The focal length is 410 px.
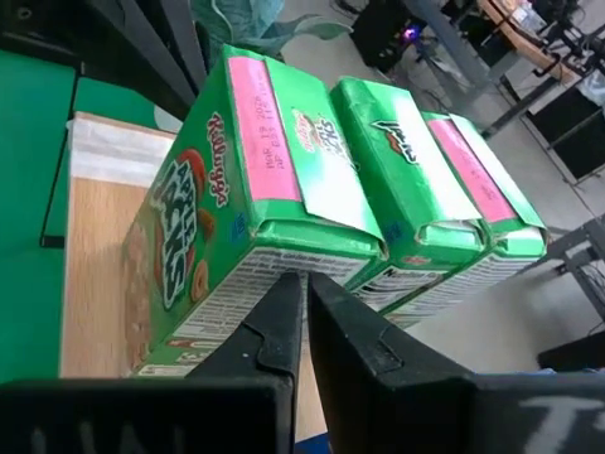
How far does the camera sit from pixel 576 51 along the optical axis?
9.490 feet

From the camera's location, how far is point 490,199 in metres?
0.164

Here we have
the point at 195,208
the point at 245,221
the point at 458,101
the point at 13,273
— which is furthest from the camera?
the point at 458,101

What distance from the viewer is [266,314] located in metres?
0.079

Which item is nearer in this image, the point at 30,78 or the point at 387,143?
the point at 387,143

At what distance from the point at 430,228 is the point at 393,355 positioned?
7.1cm

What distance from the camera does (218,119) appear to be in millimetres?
119

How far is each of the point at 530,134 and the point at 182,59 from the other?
4.757 metres

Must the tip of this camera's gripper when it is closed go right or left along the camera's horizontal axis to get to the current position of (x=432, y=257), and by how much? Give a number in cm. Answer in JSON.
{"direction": "right", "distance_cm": 3.9}

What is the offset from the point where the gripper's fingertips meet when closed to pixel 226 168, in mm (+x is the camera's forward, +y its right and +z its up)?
(0, -23, 34)

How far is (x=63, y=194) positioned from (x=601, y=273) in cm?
321.4

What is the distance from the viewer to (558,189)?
3.747 m

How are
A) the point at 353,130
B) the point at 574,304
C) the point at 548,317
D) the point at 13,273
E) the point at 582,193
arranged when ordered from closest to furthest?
1. the point at 353,130
2. the point at 13,273
3. the point at 548,317
4. the point at 574,304
5. the point at 582,193

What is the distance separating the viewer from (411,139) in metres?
0.148

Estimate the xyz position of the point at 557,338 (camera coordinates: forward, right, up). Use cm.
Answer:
(248.1, 147.8, -64.9)

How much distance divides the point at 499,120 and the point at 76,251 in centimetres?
383.0

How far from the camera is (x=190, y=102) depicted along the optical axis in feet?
0.485

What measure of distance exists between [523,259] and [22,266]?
0.335m

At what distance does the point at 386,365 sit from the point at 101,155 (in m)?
0.214

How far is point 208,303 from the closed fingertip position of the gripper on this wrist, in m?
0.030

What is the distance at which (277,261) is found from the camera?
0.338 ft

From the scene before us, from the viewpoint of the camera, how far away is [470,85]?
3.139m

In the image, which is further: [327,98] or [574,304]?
[574,304]

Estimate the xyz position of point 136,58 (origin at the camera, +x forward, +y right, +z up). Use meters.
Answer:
(0.139, -0.058, 0.059)

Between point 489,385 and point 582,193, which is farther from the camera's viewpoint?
point 582,193

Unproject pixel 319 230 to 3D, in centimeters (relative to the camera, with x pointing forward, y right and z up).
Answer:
(10.3, 0.4, -0.1)

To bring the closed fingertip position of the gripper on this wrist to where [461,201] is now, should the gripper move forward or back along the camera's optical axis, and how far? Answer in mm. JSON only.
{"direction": "forward", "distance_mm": 31}
